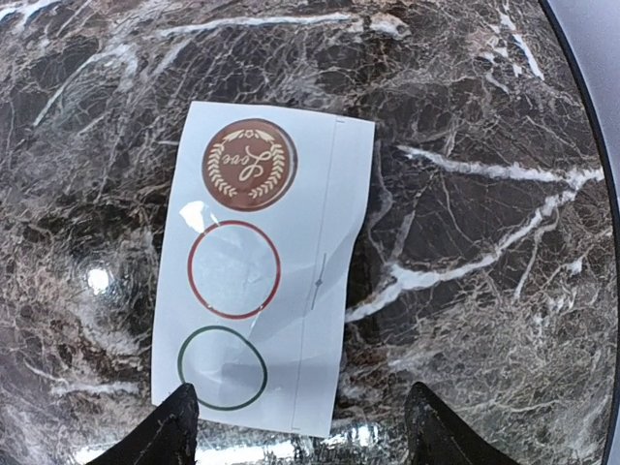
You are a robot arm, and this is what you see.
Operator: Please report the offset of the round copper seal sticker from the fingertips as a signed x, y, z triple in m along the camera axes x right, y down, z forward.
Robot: (-0.018, -0.078, 0.017)
